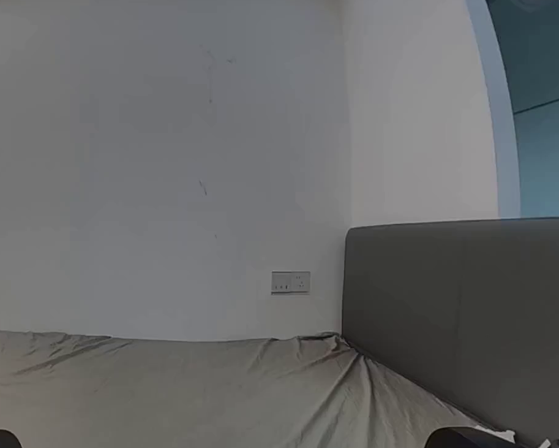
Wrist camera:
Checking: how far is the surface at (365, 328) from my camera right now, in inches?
51.7 inches
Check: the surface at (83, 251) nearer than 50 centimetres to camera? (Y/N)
N
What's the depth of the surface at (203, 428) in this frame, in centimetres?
67.8 centimetres
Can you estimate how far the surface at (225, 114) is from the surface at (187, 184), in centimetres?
35.1 centimetres
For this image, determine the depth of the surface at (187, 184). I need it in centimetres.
140.5 centimetres
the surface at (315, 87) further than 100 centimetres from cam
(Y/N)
Y
